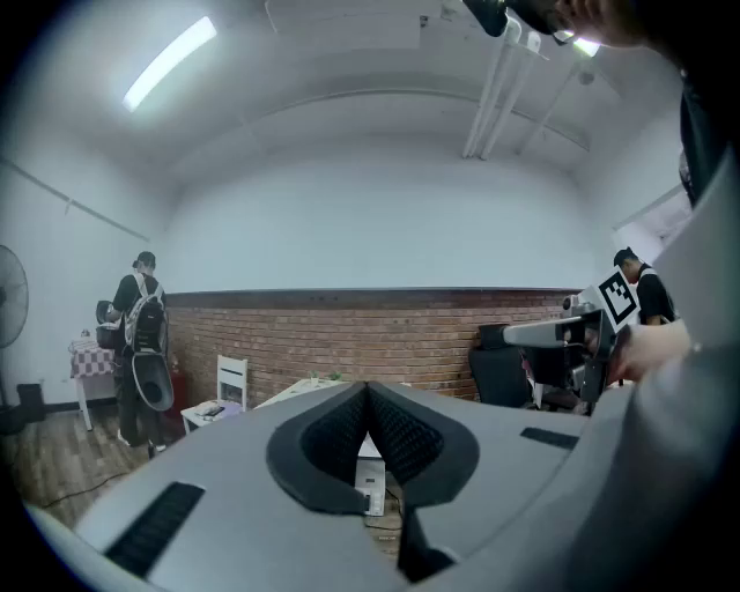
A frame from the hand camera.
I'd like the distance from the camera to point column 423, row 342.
120.0 cm.
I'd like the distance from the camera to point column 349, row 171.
135.1 cm.
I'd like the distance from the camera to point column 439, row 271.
113.9 cm.
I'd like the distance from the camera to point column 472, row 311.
120.8 cm.
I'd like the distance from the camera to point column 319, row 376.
121.5 cm.
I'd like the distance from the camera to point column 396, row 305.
126.4 cm.
